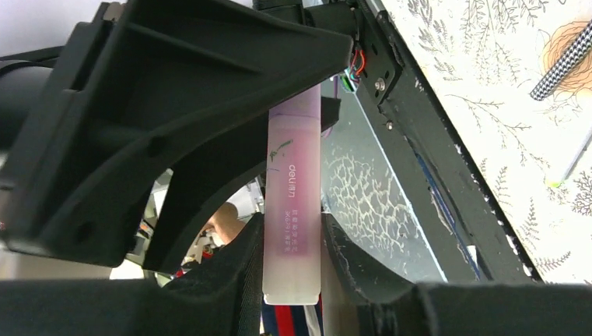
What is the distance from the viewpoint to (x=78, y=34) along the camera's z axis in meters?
0.123

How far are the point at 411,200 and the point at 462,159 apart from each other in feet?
0.362

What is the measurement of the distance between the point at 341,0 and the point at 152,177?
0.371 meters

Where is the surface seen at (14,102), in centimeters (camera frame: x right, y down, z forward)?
(-10.5, -2.4, 12.4)

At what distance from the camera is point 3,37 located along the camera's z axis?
23.55 inches

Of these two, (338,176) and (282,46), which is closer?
(282,46)

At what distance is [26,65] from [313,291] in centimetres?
14.8

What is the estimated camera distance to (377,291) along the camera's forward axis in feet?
0.198

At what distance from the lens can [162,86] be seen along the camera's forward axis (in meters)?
0.122

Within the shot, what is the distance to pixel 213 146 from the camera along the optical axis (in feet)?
0.551

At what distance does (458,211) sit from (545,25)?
7.21 inches

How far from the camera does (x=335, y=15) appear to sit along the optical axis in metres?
0.384

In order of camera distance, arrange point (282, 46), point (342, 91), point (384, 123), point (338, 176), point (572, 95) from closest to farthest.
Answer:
point (282, 46) → point (572, 95) → point (384, 123) → point (342, 91) → point (338, 176)

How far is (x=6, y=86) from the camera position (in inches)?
5.02

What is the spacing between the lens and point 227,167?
0.538ft

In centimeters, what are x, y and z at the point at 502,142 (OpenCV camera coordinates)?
(16.0, -2.0, 25.8)

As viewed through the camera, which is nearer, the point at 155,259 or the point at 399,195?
the point at 155,259

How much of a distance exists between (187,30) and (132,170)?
6.0 cm

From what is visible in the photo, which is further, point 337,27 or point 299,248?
point 337,27

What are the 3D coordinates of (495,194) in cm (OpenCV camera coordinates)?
(16.8, 2.2, 28.0)

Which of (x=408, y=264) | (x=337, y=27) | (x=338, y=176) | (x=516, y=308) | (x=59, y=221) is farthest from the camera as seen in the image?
(x=338, y=176)

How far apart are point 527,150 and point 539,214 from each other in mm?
49

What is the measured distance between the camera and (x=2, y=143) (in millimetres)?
124
